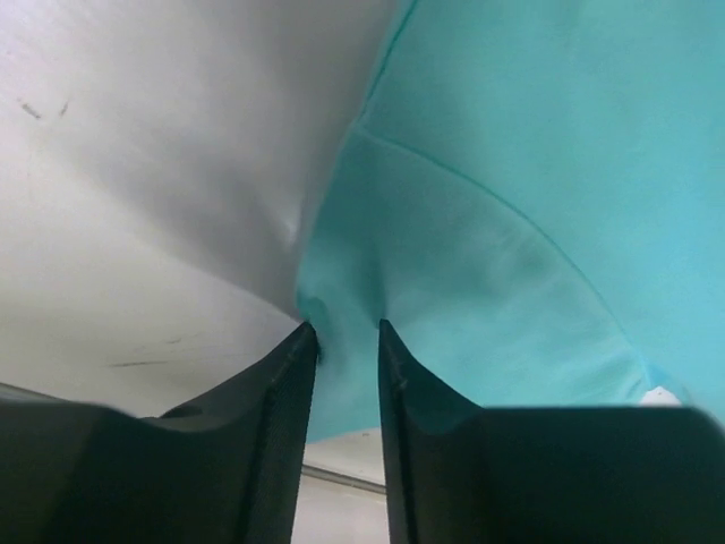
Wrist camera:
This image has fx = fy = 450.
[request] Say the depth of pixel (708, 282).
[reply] Approximately 16cm
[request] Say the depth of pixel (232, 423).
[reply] Approximately 7cm
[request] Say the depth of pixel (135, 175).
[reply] Approximately 10cm
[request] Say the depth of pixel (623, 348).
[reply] Approximately 18cm
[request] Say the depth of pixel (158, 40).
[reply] Approximately 8cm
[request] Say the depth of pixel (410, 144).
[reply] Approximately 10cm
